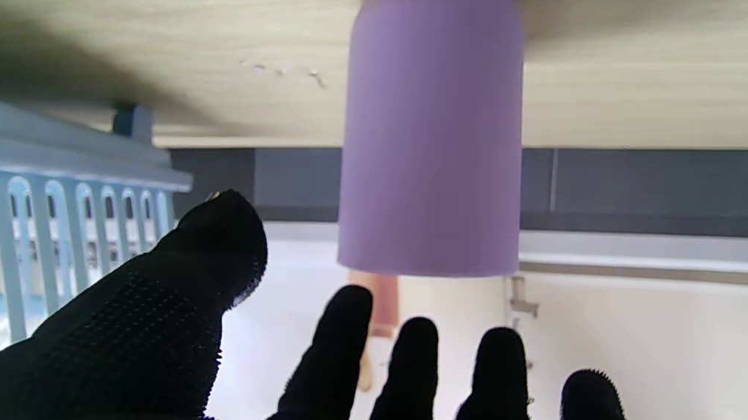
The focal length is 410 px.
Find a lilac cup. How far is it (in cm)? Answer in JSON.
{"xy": [431, 127], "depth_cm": 12.4}
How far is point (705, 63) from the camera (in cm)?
20.4
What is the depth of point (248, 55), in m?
0.213
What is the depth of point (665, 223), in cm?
43.1
